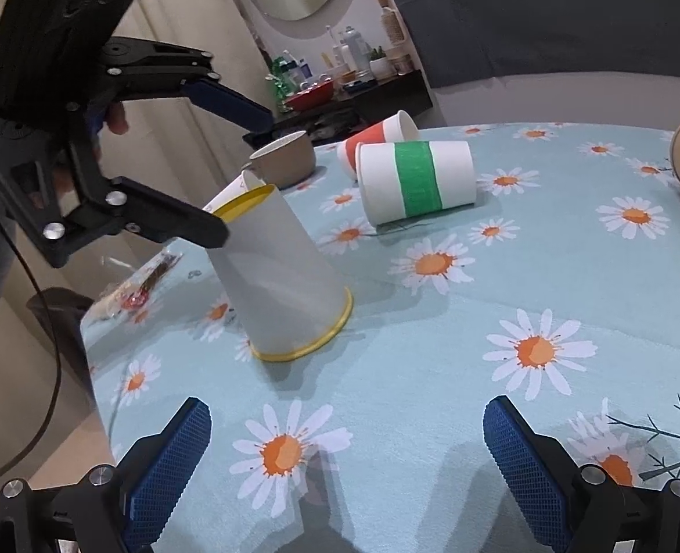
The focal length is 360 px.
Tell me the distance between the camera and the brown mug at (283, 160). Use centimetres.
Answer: About 51.6 cm
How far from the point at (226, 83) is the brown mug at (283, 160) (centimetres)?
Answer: About 98.5 cm
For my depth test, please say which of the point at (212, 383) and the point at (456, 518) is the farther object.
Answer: The point at (212, 383)
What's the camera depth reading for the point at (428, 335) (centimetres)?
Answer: About 18.7 cm
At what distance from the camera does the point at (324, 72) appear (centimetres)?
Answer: About 118.2 cm
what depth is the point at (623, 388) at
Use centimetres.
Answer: About 11.2 cm
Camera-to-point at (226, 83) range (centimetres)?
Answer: About 121.6 cm
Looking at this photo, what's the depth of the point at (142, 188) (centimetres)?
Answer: About 12.3 cm
